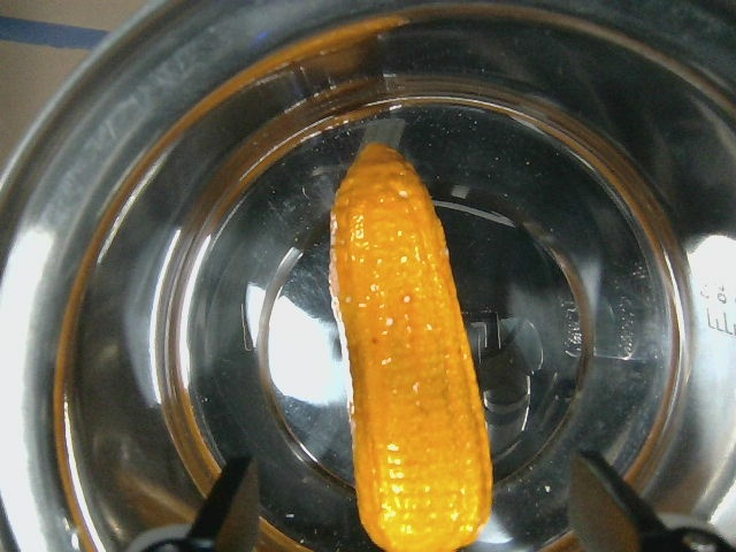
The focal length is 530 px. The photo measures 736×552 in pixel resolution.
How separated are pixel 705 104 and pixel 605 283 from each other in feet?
0.269

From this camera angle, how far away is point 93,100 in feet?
0.404

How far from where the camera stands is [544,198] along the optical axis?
20.4 centimetres

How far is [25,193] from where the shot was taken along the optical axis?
0.406 ft

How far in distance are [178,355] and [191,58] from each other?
0.367ft

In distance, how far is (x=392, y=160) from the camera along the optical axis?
0.574 feet

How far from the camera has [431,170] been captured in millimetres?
202

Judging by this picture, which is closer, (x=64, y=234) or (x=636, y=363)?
(x=64, y=234)

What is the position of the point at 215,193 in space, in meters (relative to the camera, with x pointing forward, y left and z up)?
(0.184, 0.055, 0.027)

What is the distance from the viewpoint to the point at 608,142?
0.592 ft

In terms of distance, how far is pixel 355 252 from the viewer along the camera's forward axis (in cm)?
16.8

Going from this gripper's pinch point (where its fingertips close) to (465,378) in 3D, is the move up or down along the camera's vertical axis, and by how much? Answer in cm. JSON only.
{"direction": "up", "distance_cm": 2.6}

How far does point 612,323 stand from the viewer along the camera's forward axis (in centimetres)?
21.0

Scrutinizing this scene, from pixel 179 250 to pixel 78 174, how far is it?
0.059 meters

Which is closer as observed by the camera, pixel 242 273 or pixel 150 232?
pixel 150 232

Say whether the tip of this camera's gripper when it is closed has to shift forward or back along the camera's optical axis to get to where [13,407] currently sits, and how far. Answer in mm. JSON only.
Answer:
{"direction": "back", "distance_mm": 27}

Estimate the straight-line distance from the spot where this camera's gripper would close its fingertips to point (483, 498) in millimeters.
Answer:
30

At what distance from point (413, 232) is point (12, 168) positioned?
0.348 ft

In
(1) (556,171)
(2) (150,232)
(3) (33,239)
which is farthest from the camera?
(1) (556,171)

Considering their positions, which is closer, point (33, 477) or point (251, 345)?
point (33, 477)

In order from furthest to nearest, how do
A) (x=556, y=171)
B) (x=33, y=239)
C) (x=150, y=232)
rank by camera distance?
(x=556, y=171) → (x=150, y=232) → (x=33, y=239)

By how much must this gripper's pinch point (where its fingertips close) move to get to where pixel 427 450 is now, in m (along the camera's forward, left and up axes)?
(0.008, -0.006, 0.004)

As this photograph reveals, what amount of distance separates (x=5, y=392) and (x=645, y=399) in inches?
8.29

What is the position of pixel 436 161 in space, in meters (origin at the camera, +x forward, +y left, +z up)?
(0.201, -0.023, 0.042)

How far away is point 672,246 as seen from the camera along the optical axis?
7.46 inches

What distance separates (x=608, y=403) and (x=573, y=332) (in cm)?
3.0

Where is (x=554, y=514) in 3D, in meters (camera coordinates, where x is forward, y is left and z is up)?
(0.211, -0.071, -0.096)
